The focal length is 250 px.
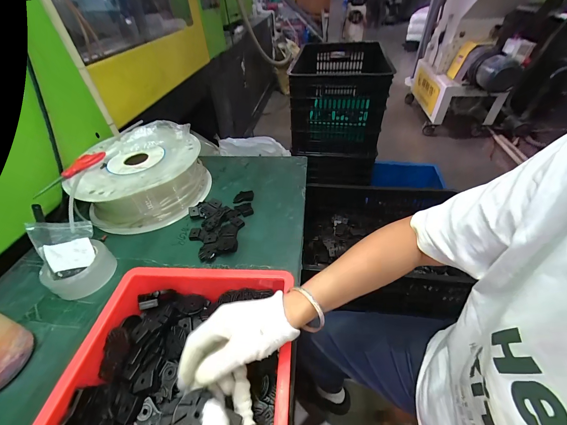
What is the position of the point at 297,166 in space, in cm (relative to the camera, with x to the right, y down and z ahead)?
(4.0, -13.3, 72.7)

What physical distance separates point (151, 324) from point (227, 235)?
8.60 inches

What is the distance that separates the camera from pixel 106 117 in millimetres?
713

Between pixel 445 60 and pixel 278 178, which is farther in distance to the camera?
pixel 445 60

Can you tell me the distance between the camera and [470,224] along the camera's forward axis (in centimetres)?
28.4

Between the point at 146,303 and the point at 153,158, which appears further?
the point at 153,158

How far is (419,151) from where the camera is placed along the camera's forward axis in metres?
1.80

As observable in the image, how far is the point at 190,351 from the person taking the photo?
25.9 centimetres

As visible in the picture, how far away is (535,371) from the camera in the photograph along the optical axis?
0.20 m

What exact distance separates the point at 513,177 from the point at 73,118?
91.9 centimetres

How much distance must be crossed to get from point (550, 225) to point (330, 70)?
116.3 cm

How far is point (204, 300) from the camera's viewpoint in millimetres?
420

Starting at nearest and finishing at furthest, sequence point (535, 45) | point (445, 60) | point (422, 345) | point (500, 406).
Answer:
point (500, 406) → point (422, 345) → point (535, 45) → point (445, 60)

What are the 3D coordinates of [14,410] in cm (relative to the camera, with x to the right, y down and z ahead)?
(-37.4, 27.5, 35.0)

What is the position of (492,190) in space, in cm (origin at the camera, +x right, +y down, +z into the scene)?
(23.0, -2.4, 27.7)

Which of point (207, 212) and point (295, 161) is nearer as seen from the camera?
point (207, 212)

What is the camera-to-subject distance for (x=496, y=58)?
1.36 metres

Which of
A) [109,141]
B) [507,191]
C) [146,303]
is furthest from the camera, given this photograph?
[109,141]

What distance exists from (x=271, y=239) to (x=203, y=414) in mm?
343

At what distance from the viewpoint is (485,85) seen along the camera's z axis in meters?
1.41

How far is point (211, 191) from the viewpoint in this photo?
67.9 centimetres

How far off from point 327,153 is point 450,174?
117.9 centimetres

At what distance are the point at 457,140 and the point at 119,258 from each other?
2.09 meters
